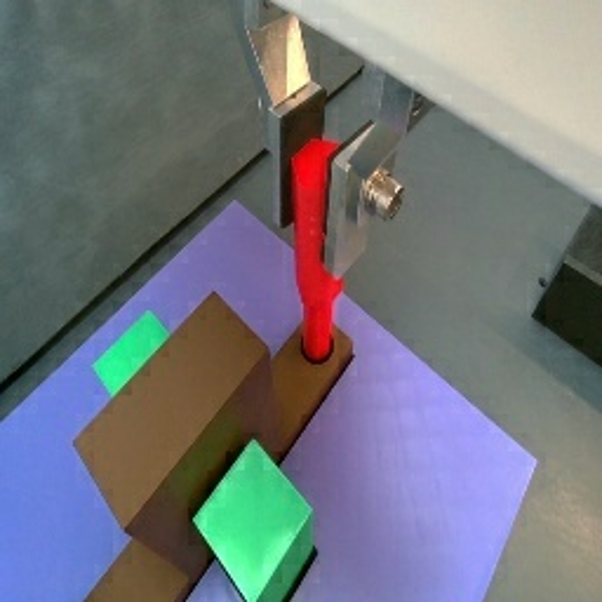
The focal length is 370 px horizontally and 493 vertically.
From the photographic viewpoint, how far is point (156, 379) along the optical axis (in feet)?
0.404

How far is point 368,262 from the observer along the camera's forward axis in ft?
1.043

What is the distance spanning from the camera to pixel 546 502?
224 millimetres

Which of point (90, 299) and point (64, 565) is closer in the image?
point (64, 565)

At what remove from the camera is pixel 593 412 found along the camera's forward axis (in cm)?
24.8

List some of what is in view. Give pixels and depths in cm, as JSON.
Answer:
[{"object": "green blocks", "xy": [255, 523], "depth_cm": 12.6}, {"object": "low brown strip", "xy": [295, 400], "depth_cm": 19.4}, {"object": "tall brown block", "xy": [175, 424], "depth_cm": 11.6}]

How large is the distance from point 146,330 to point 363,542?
0.402 feet

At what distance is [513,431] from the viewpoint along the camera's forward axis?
24.4cm

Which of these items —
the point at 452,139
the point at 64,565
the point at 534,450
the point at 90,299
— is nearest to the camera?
the point at 64,565

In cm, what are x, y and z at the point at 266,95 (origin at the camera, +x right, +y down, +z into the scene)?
(-0.9, -5.4, 12.6)

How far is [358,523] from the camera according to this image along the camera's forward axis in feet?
0.569

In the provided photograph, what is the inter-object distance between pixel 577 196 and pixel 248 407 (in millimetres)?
369

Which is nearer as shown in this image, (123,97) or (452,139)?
(123,97)

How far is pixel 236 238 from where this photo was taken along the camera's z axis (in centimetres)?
26.2

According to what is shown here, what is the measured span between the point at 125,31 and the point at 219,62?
0.085m

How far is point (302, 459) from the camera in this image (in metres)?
0.189

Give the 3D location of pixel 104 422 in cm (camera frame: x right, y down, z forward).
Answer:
(-6.1, 2.8, 11.7)

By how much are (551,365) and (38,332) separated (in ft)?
1.270
